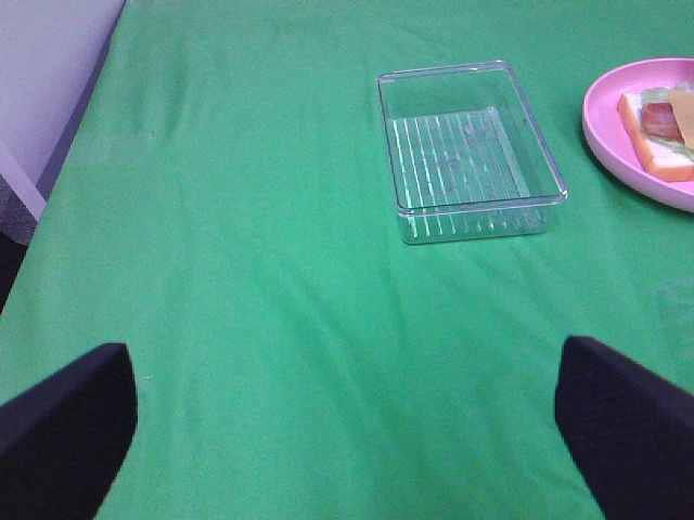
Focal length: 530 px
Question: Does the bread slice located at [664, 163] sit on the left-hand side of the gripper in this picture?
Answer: No.

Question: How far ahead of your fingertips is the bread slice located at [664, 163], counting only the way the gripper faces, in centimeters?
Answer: 34.8

